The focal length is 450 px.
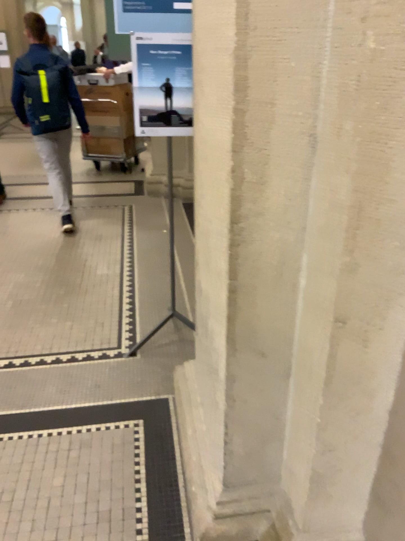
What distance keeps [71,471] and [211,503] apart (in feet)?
2.13

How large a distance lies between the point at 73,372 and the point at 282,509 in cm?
133

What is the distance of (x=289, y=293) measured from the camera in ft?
3.59

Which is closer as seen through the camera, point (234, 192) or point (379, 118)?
point (379, 118)

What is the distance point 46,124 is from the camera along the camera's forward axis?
12.1ft

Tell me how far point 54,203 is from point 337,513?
3631 millimetres

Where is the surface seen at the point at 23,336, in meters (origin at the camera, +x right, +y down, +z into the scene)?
(-1.02, 0.38, 2.57)

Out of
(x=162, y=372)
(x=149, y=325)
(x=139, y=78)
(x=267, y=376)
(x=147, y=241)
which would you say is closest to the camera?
(x=267, y=376)

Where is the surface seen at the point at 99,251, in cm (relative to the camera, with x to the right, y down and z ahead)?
(-84, -14, 365)

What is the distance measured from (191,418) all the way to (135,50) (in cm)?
152

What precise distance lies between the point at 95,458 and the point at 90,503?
0.20 metres

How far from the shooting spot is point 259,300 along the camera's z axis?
3.57ft

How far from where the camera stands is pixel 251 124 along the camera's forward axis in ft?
2.99

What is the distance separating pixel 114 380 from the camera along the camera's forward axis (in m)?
2.24

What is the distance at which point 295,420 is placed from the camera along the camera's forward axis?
1190mm

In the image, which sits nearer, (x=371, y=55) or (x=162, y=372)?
(x=371, y=55)

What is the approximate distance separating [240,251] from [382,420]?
1.72 ft

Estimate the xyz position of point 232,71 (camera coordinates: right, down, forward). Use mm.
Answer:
(57, -388, 893)

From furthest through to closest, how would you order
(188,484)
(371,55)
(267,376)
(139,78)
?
(139,78) → (188,484) → (267,376) → (371,55)

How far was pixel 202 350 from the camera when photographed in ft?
5.50

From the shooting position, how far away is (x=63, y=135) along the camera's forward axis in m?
3.92

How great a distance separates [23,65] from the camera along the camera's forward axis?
12.0 feet
